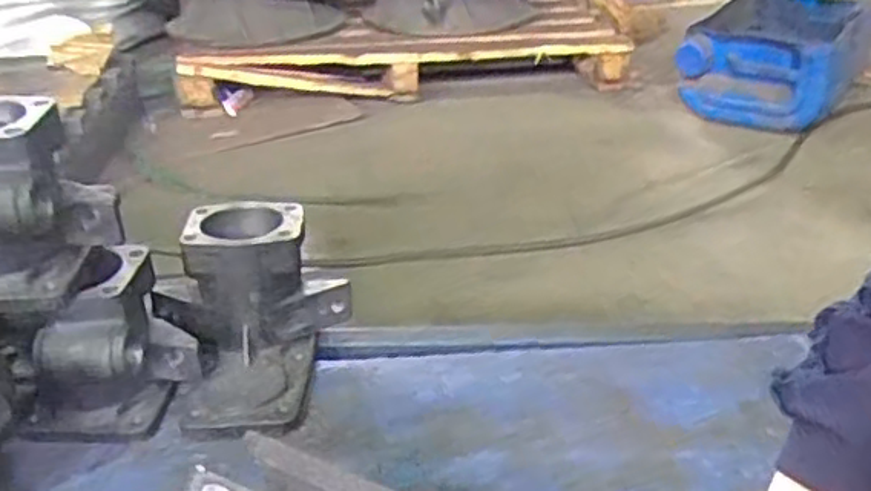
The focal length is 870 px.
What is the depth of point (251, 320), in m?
0.68
